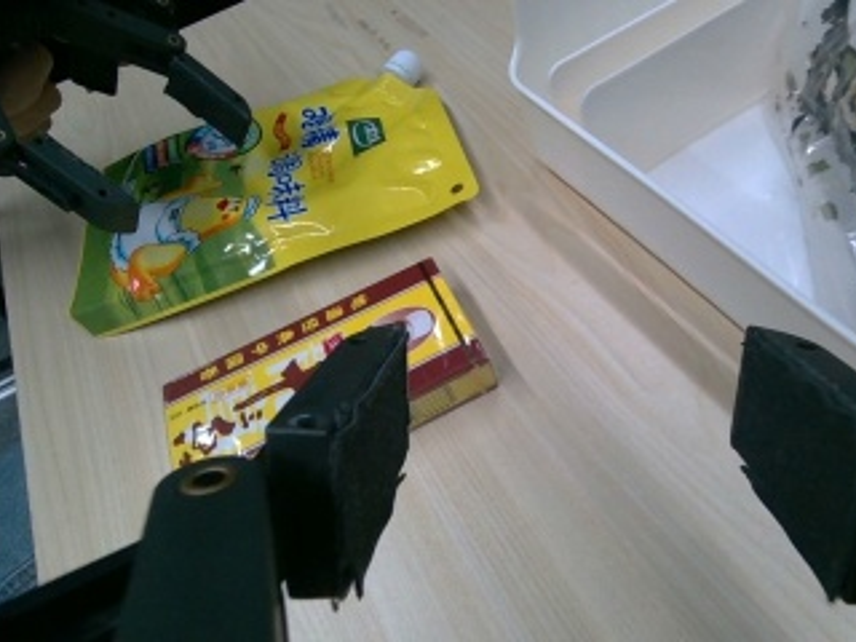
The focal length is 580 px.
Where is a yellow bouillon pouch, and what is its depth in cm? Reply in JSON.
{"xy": [349, 167], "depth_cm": 29.9}
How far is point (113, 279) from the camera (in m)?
0.278
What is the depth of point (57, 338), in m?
0.289
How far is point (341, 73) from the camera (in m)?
0.385
